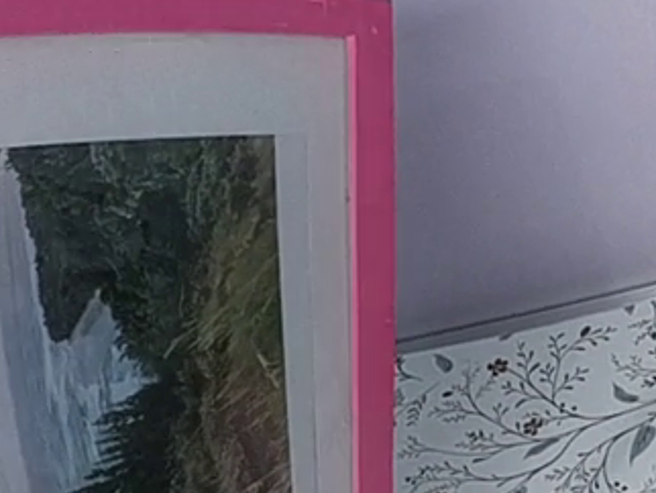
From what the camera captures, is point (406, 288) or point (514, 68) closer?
point (514, 68)

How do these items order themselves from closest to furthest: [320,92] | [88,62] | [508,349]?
[88,62] < [320,92] < [508,349]

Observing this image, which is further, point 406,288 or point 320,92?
point 406,288

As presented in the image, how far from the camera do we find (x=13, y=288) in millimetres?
257

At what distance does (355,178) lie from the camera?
0.30m

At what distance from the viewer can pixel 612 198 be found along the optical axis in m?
0.50

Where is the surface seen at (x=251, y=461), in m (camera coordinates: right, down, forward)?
(-0.035, 0.098, 0.305)

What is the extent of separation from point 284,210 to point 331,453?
0.386ft

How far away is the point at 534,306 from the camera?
0.59 metres

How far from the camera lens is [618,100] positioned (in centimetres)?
44.3

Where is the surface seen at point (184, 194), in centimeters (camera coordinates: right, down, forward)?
(-5.8, -2.1, 27.6)

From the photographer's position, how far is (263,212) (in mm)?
291

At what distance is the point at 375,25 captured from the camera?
0.978ft

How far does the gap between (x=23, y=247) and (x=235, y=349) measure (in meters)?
0.10

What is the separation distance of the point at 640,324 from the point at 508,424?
131mm

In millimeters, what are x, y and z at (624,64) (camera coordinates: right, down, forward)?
(197, -124, 425)

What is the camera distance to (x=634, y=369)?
47.8cm

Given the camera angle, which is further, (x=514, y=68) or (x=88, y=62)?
(x=514, y=68)

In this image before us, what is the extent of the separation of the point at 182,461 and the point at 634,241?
15.44 inches

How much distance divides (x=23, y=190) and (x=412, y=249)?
38.8 centimetres

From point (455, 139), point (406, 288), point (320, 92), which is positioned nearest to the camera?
point (320, 92)

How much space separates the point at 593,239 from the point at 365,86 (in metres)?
0.30

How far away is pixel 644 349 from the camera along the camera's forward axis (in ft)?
1.59
